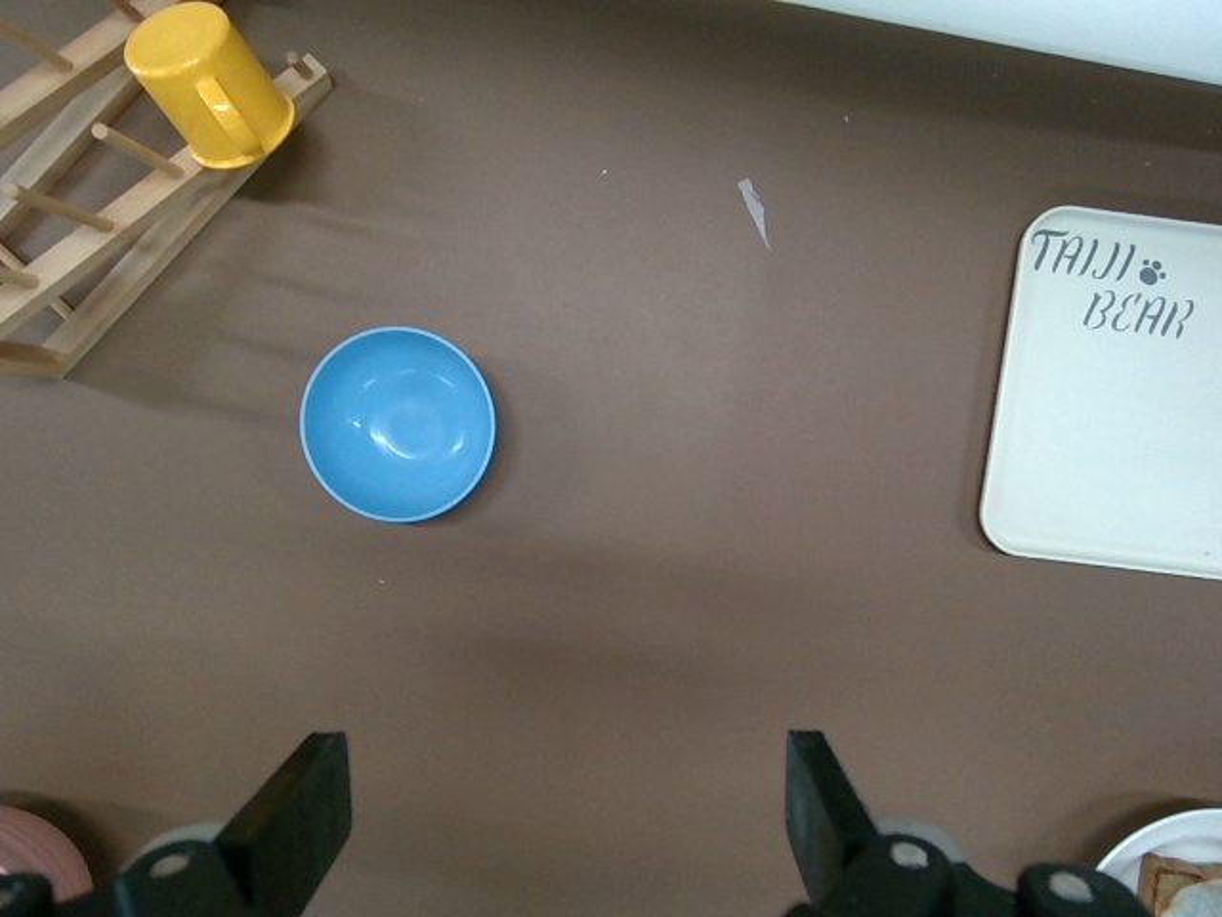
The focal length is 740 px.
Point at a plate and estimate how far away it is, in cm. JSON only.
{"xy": [1190, 835], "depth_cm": 56.4}
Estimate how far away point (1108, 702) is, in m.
0.58
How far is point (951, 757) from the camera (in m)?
0.58
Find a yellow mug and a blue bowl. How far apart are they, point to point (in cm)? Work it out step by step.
Yellow mug: pixel (188, 56), depth ≈ 42.8 cm
Blue bowl: pixel (396, 405), depth ≈ 54.3 cm
Offset across the image ≈ 21.4 cm
Depth offset = 54.3 - 42.8 = 11.5 cm
Straight-line distance = sqrt(offset across the image^2 + depth offset^2) = sqrt(21.4^2 + 11.5^2) = 24.3 cm
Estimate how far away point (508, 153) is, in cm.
54.7
